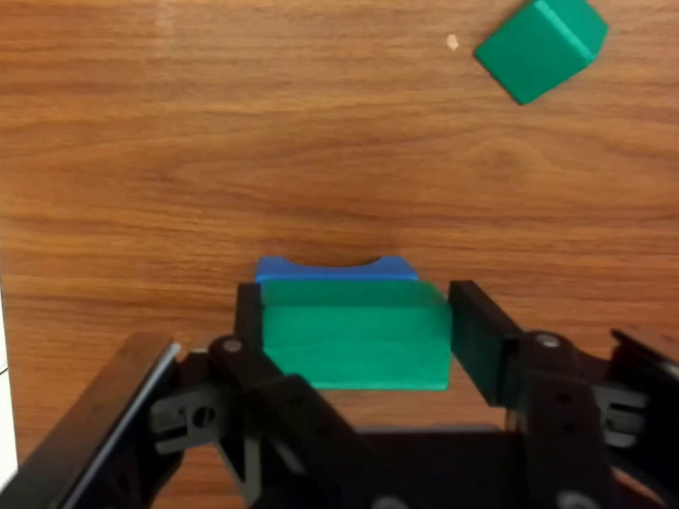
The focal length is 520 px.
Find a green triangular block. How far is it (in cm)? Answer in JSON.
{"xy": [541, 50], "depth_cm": 18.0}
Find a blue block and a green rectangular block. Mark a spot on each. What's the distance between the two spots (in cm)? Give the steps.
Blue block: at (337, 271), depth: about 19.6 cm
Green rectangular block: at (358, 339), depth: about 16.4 cm
Gap in the image plane: about 2.1 cm
Depth gap = 19.6 - 16.4 = 3.2 cm
Total distance = sqrt(gap in the image plane^2 + depth gap^2) = sqrt(2.1^2 + 3.2^2) = 3.8 cm
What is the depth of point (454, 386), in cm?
23.0
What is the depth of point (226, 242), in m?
0.217
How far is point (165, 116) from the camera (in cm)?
20.7
